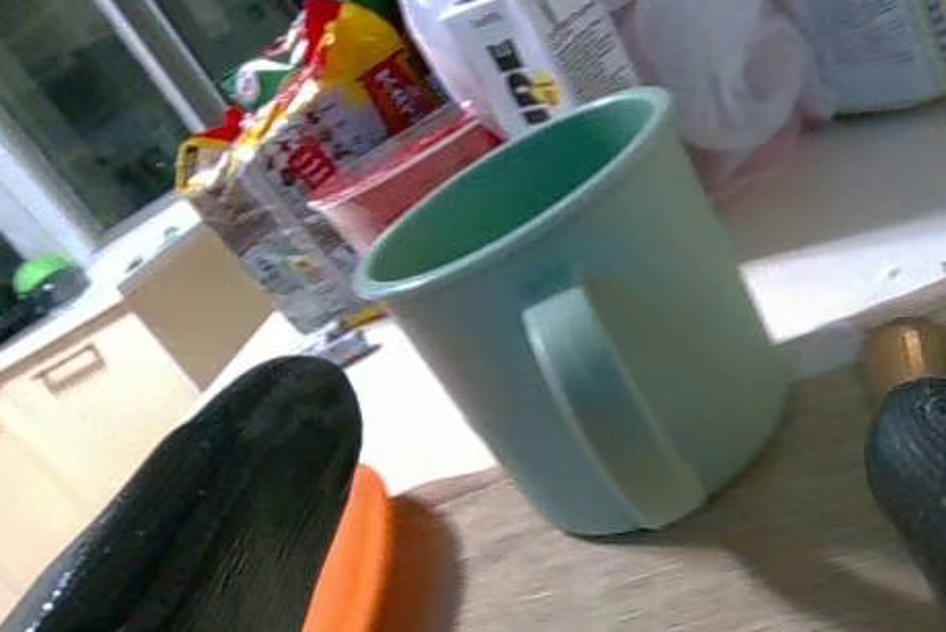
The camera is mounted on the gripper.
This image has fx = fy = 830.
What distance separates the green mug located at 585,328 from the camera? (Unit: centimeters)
14.5 centimeters
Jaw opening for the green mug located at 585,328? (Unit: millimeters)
73 millimeters
